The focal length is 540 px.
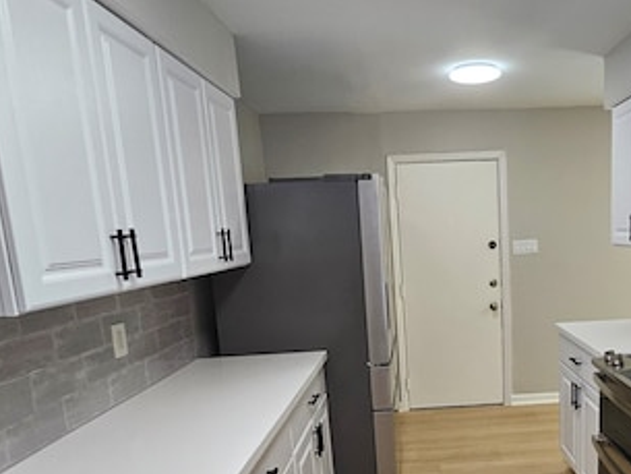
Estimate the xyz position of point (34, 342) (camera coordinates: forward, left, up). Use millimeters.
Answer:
(1754, 776, -324)

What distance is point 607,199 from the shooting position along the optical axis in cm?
402

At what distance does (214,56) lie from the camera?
259 centimetres

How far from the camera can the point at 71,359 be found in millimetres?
1912

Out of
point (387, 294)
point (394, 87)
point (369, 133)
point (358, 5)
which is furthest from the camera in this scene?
point (369, 133)

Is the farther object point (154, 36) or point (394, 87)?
point (394, 87)

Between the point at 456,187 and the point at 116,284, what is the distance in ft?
10.3

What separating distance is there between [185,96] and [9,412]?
1.24 m

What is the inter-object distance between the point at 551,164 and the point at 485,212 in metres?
0.64

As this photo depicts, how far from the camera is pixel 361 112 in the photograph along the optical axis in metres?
4.37

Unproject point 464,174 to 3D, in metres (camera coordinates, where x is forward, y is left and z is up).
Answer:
(4.25, -1.19, 0.48)

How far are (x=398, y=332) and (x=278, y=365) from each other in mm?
1910

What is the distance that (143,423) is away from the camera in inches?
74.2

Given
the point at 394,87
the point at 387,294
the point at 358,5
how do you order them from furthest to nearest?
the point at 394,87 → the point at 387,294 → the point at 358,5

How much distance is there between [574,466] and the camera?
8.63 feet

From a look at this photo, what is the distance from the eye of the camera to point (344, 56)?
306 centimetres

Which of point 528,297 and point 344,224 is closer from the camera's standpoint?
point 344,224

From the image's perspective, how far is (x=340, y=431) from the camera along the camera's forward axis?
9.15ft

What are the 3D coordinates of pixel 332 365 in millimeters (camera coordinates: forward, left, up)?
(2778, -95, -669)

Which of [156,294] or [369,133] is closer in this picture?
[156,294]

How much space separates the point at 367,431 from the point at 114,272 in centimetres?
165

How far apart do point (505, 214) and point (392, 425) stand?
7.08 ft

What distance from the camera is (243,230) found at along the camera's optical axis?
2772mm
